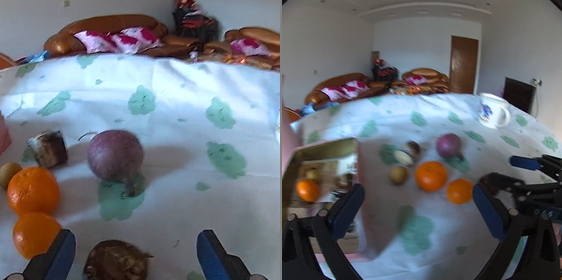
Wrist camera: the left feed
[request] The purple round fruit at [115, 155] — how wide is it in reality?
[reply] 51 millimeters
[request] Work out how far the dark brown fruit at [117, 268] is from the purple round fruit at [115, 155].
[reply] 95 millimeters
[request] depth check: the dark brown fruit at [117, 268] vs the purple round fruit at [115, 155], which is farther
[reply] the purple round fruit
